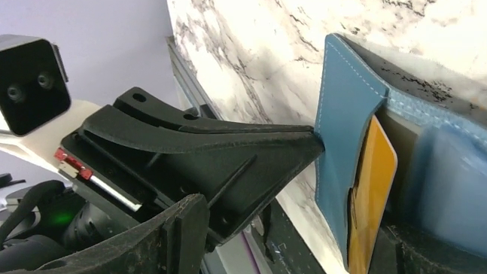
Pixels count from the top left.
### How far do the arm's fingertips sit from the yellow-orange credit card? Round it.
5cm

